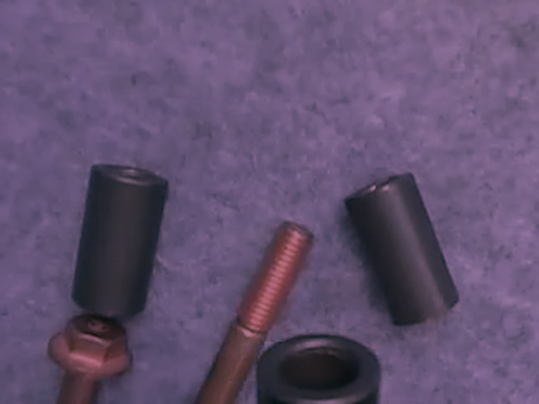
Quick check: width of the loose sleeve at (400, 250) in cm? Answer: 1.7 centimeters
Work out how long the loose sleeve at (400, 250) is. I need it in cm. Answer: 3.4 centimeters
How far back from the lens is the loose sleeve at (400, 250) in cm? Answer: 17.2 centimeters
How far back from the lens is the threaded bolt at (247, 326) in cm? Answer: 18.5 centimeters
